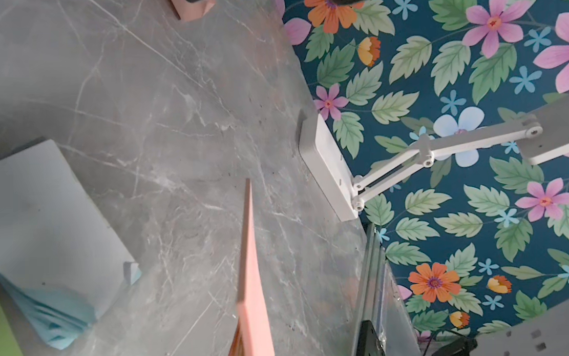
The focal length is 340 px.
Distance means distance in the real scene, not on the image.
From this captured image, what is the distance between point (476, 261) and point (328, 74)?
0.41 meters

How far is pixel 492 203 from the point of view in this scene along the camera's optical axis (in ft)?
1.96

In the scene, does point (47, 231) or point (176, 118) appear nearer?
point (47, 231)

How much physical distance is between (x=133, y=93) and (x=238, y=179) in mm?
110

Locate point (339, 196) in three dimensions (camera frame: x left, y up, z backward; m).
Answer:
(-0.072, -0.025, -0.473)

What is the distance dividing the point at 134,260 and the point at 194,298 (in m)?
0.05

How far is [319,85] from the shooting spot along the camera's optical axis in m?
0.60

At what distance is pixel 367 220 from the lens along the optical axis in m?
0.67

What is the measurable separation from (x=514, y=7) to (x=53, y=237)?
581mm

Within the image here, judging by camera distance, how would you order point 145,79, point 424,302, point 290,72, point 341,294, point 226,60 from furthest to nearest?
point 424,302
point 290,72
point 341,294
point 226,60
point 145,79

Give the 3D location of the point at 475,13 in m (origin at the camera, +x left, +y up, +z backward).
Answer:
(-0.257, 0.206, -0.507)

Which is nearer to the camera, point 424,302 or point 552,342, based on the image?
point 552,342

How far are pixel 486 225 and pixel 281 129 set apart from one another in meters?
0.43

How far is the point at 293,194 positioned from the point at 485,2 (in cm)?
36.8

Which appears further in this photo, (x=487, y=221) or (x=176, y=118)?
(x=487, y=221)

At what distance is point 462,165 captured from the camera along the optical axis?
0.59m

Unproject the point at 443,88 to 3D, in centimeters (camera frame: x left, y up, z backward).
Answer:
(-23.9, 12.5, -55.4)

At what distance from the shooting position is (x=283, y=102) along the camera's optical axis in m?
0.43

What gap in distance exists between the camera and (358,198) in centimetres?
49.1

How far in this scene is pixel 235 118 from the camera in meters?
0.32

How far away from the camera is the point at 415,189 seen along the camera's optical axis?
0.63 meters

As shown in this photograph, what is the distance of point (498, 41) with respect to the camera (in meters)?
0.51

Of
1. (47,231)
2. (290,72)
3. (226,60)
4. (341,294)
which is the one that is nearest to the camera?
(47,231)
